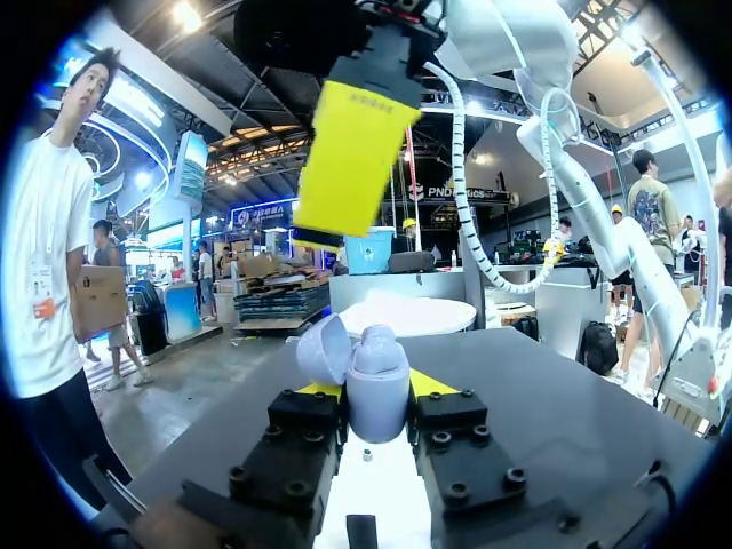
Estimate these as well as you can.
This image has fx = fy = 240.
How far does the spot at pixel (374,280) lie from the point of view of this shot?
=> 141.1 centimeters
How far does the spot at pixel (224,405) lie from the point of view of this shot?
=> 29.3 centimeters
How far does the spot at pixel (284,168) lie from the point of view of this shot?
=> 522.5 centimeters
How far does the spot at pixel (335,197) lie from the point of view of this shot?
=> 6.2 centimeters
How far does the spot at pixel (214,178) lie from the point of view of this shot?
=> 491.0 centimeters
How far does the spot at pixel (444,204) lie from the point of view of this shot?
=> 503.7 centimeters
